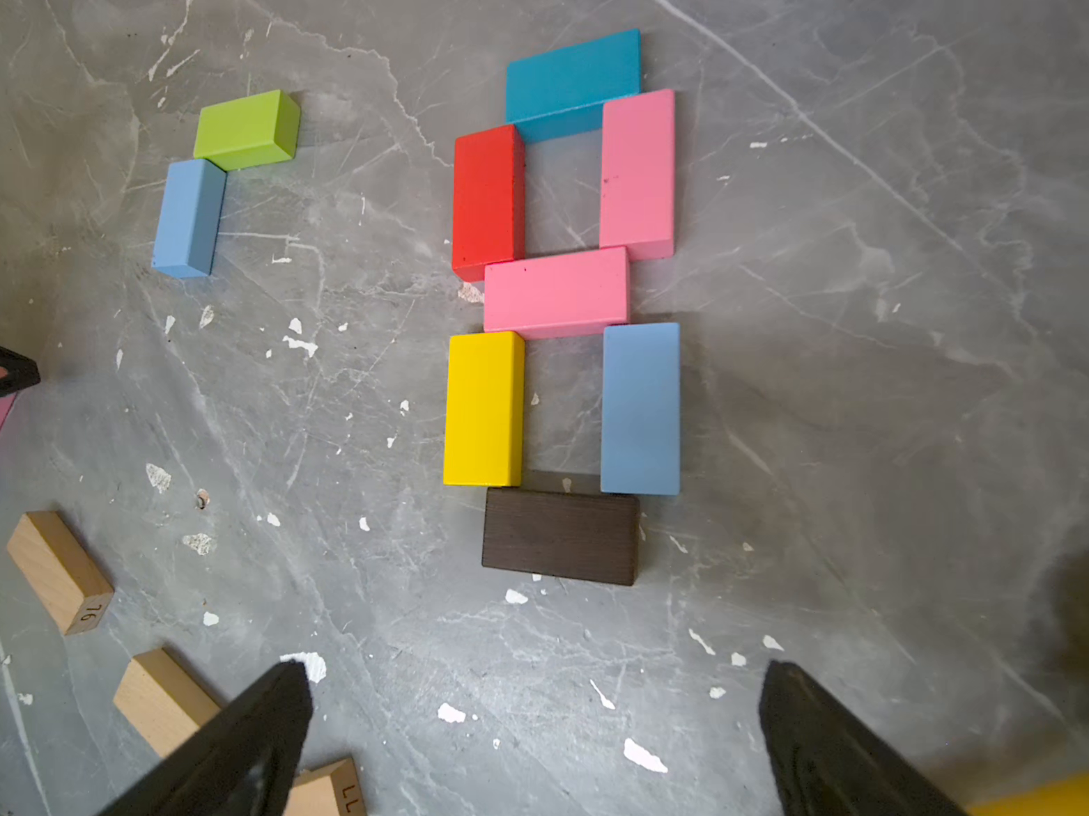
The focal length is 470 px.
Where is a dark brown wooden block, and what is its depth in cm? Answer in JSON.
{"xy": [561, 536], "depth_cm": 17.8}
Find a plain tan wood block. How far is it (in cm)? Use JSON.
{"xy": [58, 567], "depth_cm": 25.8}
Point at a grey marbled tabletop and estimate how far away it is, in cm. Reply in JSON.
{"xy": [890, 362], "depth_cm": 16.6}
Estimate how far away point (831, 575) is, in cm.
16.3
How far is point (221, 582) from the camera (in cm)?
24.1
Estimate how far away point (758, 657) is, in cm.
16.6
